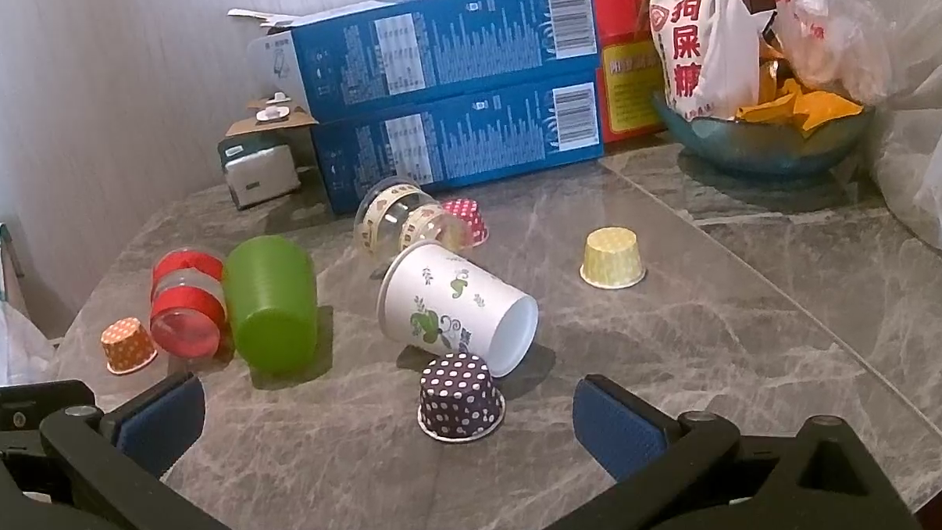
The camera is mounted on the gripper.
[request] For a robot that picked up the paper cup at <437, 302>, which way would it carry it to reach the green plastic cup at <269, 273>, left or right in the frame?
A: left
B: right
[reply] A
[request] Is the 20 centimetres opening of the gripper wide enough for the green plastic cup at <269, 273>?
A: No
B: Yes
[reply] B
